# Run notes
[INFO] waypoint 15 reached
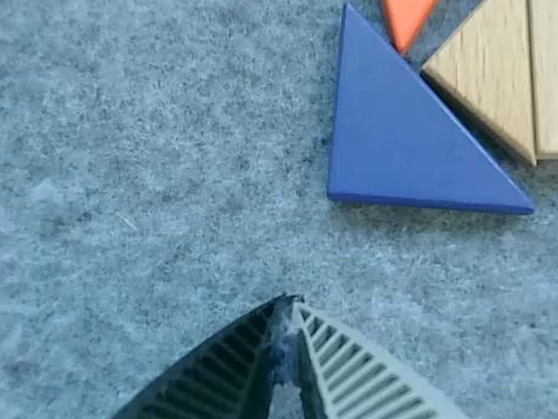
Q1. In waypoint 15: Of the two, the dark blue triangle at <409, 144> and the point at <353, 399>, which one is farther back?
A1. That's the dark blue triangle at <409, 144>.

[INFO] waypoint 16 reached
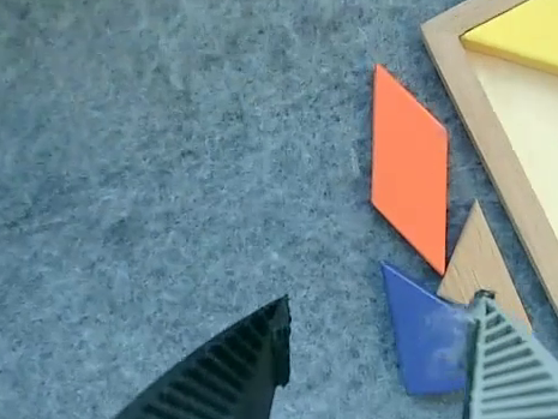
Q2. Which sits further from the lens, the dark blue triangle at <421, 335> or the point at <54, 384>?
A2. The point at <54, 384> is deeper.

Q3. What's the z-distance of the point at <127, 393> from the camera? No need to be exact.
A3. The depth is 21 centimeters.

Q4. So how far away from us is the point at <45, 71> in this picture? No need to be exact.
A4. The camera is 22 centimeters from the point at <45, 71>.

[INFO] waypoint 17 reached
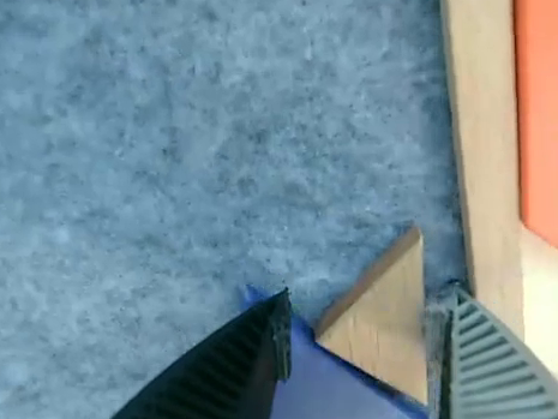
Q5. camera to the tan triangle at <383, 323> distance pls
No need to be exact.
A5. Somewhere near 11 centimeters.

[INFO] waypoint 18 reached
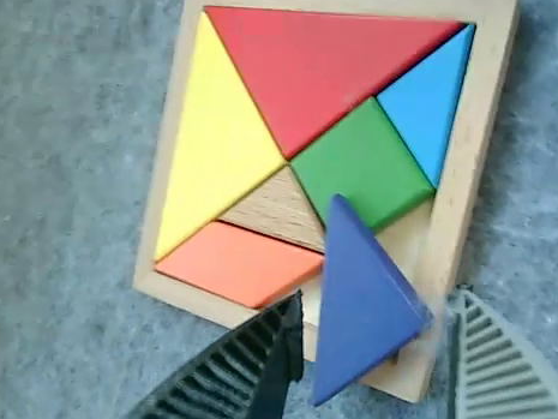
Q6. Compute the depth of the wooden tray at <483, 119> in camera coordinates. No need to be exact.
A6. About 15 centimeters from the camera.

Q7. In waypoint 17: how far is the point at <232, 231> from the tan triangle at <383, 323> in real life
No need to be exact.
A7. Looks like 4 centimeters.

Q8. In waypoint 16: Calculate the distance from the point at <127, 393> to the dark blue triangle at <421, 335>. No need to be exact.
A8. Approximately 11 centimeters.

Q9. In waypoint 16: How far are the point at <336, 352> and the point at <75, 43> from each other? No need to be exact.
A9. Roughly 15 centimeters.

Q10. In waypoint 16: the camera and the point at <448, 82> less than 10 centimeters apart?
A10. no

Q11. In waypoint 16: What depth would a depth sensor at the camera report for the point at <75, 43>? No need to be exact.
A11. Estimated at 21 centimeters.

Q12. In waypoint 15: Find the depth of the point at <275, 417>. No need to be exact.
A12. That's 13 centimeters.

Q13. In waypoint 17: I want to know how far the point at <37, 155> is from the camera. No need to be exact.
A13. The camera is 10 centimeters from the point at <37, 155>.

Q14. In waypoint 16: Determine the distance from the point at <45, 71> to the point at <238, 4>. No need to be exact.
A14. Best guess: 8 centimeters.

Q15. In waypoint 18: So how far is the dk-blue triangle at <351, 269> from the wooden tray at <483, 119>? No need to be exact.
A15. Best guess: 6 centimeters.

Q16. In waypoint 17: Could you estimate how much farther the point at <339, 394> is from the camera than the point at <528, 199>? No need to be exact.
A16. It's 3 centimeters farther away.

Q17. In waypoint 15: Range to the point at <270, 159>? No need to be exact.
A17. Its depth is about 13 centimeters.

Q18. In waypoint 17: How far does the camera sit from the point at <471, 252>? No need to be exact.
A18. The depth is 10 centimeters.

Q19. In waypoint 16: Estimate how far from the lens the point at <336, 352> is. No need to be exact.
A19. The camera is 19 centimeters from the point at <336, 352>.

